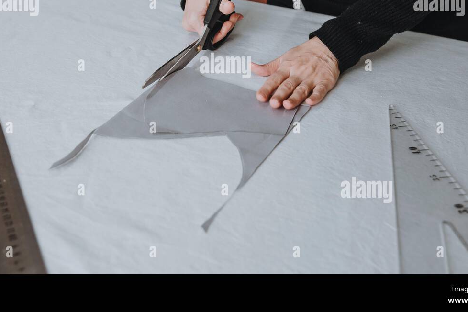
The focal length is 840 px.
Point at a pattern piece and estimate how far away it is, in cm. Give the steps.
Pixel: (202, 118)
Edges: (57, 161), (299, 120)
Size in the image = √((299 − 57)² + (161 − 120)²) = 245 px
Actual size ≈ 38.9 cm
Depth = focal length × actual size / size in the image = 840 × 38.9 / 245 = 133.4 cm
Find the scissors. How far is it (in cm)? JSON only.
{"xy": [204, 40], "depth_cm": 149.3}
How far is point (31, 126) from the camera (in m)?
1.284
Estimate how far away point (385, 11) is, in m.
1.464
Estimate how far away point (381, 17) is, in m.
1.465
